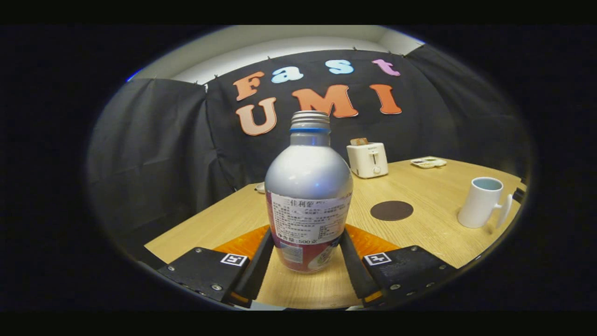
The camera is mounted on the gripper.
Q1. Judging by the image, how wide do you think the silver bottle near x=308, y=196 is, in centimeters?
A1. 6.1 centimeters

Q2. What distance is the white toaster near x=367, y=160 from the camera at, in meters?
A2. 0.571 meters

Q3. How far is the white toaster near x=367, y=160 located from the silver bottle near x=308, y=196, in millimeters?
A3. 551 millimeters

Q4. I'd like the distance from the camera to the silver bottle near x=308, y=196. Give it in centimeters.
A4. 9.1 centimeters

